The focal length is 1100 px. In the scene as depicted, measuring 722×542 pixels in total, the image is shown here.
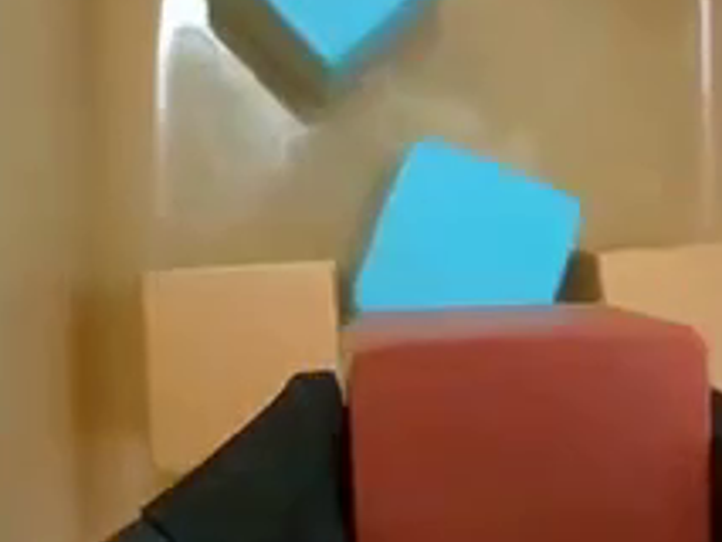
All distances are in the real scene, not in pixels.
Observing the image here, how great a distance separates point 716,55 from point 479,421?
0.449 ft

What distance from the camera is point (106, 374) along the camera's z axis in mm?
185

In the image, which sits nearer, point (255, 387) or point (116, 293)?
point (255, 387)

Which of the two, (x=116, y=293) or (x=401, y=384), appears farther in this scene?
(x=116, y=293)

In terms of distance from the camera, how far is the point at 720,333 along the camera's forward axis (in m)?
0.17

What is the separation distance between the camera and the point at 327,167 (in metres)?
0.19

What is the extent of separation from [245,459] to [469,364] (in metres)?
0.02

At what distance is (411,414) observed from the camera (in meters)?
0.09

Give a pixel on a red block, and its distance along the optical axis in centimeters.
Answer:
(530,506), 8.7 centimeters

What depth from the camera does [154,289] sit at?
16.4 centimetres

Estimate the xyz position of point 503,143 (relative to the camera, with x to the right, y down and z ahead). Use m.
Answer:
(0.026, -0.023, 0.197)

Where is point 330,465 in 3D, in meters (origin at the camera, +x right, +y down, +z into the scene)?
(-0.002, 0.016, 0.089)

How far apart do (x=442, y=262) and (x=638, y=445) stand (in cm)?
8.2

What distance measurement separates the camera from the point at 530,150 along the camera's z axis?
0.20 m

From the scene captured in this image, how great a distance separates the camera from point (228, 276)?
0.17 m

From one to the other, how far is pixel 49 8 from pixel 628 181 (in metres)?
0.10

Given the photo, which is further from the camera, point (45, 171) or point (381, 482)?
point (45, 171)

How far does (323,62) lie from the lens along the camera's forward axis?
0.548ft
